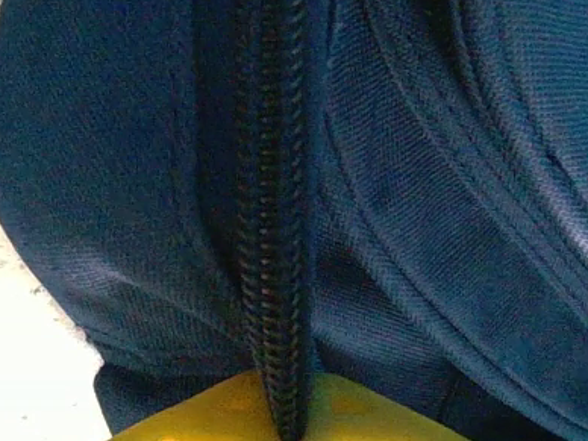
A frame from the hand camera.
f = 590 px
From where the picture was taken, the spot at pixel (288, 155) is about 0.07 m away.
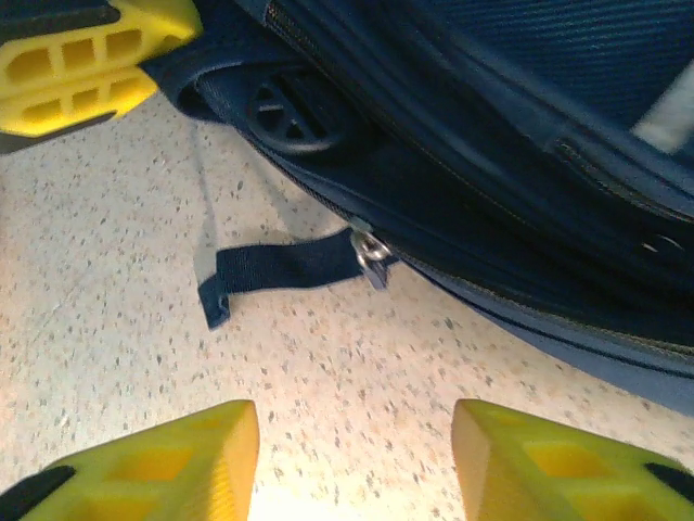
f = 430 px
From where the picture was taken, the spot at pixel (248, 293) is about 0.22 m away.
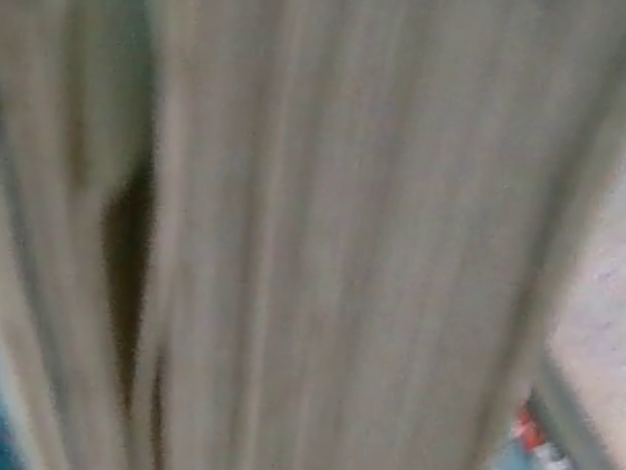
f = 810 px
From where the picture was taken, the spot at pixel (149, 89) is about 0.05 m away.
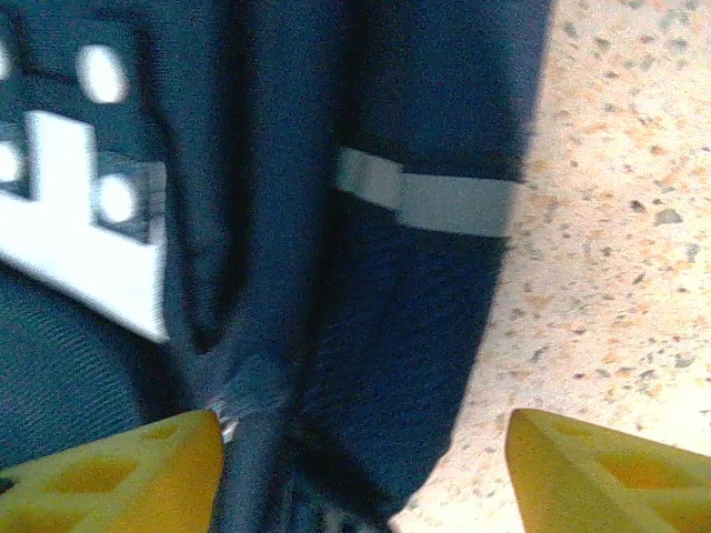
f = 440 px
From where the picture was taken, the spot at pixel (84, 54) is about 0.12 m away.
